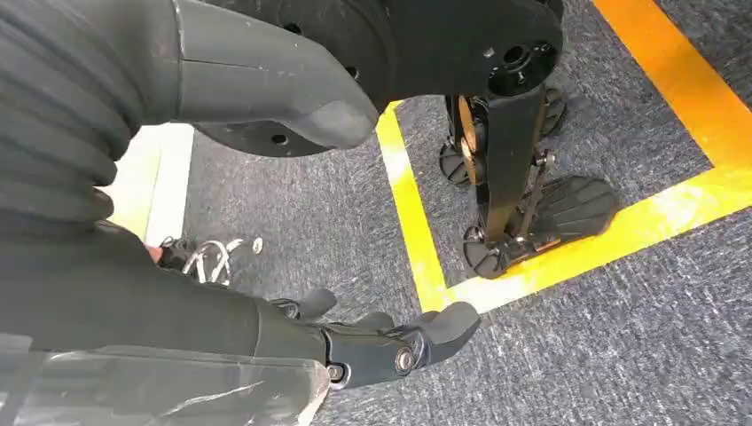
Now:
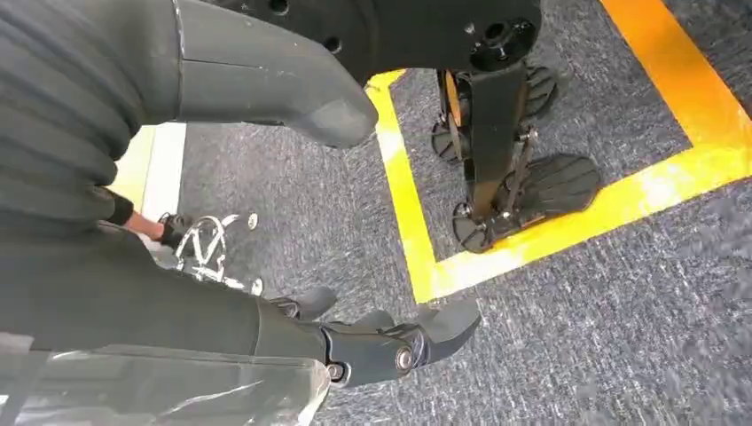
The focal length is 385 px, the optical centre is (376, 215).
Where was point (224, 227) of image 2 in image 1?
[229, 252]
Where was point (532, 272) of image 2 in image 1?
[548, 299]
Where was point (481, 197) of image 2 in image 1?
[495, 221]
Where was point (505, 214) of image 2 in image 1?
[519, 238]
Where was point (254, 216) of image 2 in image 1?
[258, 240]
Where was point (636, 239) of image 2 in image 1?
[658, 263]
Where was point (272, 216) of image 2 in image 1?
[277, 241]
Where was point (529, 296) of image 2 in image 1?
[546, 324]
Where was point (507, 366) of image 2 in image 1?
[526, 399]
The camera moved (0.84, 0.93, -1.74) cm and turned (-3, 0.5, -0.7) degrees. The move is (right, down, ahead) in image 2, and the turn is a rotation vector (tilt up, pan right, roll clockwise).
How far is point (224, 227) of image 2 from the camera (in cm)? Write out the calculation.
In image 1: (229, 252)
Lens distortion: small
Without the rotation = (229, 252) rotated by (3, -0.5, 0.7) degrees = (225, 230)
Disparity in y = 230 - 227 = 3 px, too small to triangulate
Depth ≈ 124.1 cm
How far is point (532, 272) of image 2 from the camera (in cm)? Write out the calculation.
In image 1: (548, 299)
Lens distortion: small
Without the rotation = (548, 299) rotated by (3, -0.5, 0.7) degrees = (541, 280)
Disparity in x = 541 - 532 = 9 px, too small to triangulate
Depth ≈ 61.6 cm
